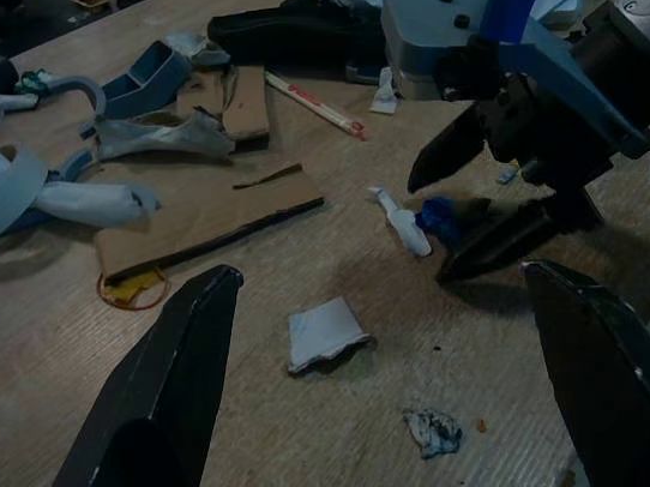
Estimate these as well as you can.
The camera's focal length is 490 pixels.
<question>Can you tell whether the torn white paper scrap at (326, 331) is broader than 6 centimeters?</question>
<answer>no</answer>
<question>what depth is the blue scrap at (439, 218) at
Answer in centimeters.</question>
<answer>28.9 centimeters</answer>
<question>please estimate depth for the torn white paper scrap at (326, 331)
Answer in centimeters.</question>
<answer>25.1 centimeters</answer>
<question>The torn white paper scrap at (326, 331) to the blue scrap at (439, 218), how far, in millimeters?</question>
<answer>95 millimeters</answer>
